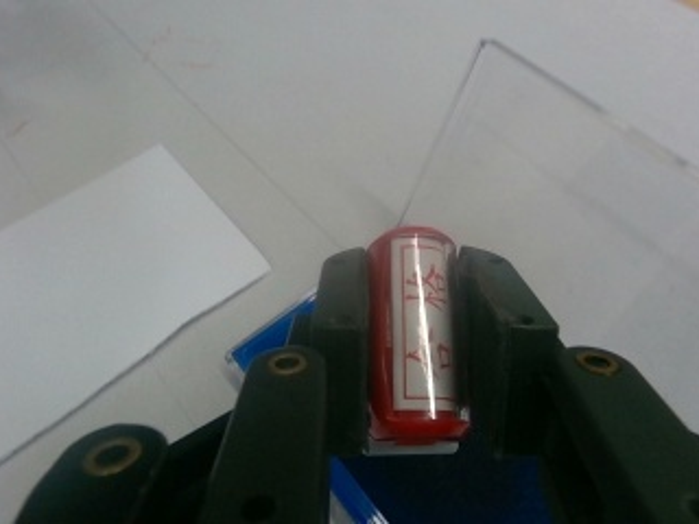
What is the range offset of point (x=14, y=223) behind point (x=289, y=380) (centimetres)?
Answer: That's about 16.5 centimeters.
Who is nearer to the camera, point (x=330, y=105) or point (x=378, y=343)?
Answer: That would be point (x=378, y=343).
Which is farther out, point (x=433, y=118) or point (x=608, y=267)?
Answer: Point (x=433, y=118) sits farther back.
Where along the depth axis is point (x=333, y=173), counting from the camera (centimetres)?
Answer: 24.0 centimeters, roughly.
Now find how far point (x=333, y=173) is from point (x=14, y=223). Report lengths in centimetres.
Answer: About 15.3 centimeters apart.
